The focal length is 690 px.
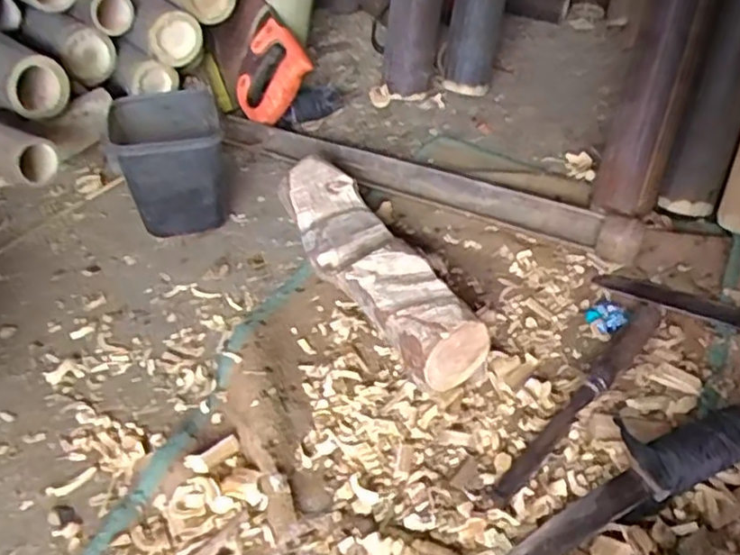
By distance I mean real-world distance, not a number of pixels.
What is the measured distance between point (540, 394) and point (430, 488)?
130 mm

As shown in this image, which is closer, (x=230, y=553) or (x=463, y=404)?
(x=230, y=553)

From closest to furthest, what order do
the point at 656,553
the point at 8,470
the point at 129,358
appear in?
the point at 656,553, the point at 8,470, the point at 129,358

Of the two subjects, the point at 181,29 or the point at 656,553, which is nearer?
the point at 656,553

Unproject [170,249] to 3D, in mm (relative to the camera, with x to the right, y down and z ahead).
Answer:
(-217, -31, 764)

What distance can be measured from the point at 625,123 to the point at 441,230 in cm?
21.9

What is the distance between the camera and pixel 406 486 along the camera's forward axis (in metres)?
0.537

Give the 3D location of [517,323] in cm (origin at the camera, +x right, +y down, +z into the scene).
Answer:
(14.2, 4.4, 65.3)

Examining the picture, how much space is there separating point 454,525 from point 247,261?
0.361m

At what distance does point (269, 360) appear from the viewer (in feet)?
2.034

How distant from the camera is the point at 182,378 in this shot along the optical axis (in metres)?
0.635

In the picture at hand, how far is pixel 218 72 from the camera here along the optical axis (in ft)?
3.322

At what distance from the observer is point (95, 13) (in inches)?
34.50

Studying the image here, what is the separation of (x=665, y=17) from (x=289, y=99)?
1.475ft

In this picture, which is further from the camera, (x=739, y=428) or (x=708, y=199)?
(x=708, y=199)

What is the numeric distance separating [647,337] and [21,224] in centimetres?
69.2

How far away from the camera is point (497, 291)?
0.689 metres

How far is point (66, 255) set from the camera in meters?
0.773

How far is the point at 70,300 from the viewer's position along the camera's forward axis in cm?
71.6

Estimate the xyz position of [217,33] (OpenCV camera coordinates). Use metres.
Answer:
(-0.213, -0.341, 0.976)

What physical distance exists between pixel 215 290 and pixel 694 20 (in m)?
0.539

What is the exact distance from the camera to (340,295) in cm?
69.4

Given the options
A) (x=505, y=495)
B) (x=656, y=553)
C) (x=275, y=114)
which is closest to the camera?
(x=656, y=553)
